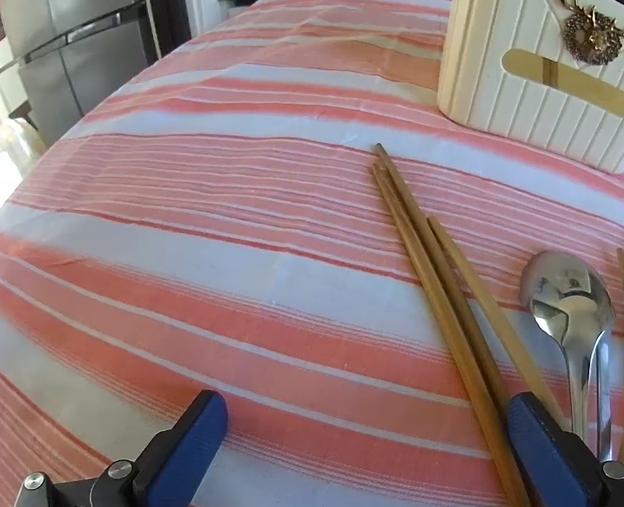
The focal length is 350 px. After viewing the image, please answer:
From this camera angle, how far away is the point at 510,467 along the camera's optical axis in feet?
0.288

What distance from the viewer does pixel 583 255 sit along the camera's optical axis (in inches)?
5.59

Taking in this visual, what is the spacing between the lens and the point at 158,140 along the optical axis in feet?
0.749

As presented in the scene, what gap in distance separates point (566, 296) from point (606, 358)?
0.106 feet

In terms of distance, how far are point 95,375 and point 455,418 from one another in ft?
0.478

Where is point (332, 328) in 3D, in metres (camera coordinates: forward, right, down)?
(0.129, 0.008, 0.028)

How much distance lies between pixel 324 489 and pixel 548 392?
3.54 inches

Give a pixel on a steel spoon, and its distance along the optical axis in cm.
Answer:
(568, 298), 11.6 cm

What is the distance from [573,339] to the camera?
0.106m

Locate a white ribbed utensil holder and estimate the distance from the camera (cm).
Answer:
(556, 87), 16.5 cm

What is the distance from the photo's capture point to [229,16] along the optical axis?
0.653 m

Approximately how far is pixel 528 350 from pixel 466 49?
180mm

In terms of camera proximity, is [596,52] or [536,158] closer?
[596,52]

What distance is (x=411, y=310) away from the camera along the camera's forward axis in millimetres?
132

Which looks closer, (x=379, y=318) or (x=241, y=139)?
(x=379, y=318)

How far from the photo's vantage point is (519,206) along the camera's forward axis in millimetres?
164

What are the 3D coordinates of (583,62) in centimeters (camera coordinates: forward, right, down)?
(14.1, 15.4, -12.5)

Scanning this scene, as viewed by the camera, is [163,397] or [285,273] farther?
[285,273]

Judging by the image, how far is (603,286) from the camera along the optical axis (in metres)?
0.117
